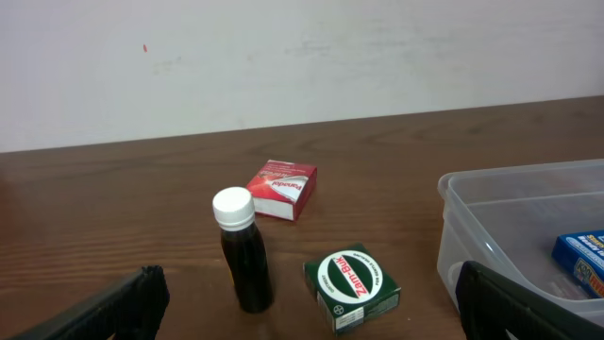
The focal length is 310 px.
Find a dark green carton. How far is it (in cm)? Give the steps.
Pixel: (355, 291)
Edges: (337, 251), (368, 318)
Size in the image = sqrt((368 - 337)**2 + (318 - 251)**2) = 74 px
Real size ~ 6.3 cm
Depth = focal length * real size / size in the image = 310 * 6.3 / 74 = 26.4 cm
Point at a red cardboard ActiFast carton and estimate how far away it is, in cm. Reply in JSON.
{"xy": [284, 182], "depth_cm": 37.8}
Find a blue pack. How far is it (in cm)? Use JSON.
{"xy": [578, 253], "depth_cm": 26.1}
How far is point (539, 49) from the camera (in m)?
0.568
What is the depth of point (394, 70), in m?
0.570
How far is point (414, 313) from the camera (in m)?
0.258
